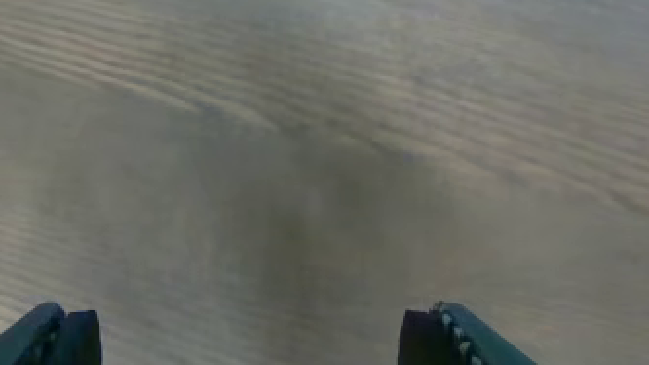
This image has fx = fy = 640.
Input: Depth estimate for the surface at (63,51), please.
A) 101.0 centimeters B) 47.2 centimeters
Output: B
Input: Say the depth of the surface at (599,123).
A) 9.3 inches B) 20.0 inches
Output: B
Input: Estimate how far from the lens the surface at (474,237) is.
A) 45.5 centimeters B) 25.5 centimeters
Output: A
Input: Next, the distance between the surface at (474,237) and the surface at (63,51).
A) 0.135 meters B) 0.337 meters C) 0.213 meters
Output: B
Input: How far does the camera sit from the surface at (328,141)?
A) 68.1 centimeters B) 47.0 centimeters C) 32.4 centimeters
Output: B
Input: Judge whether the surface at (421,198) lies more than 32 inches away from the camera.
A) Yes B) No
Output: B
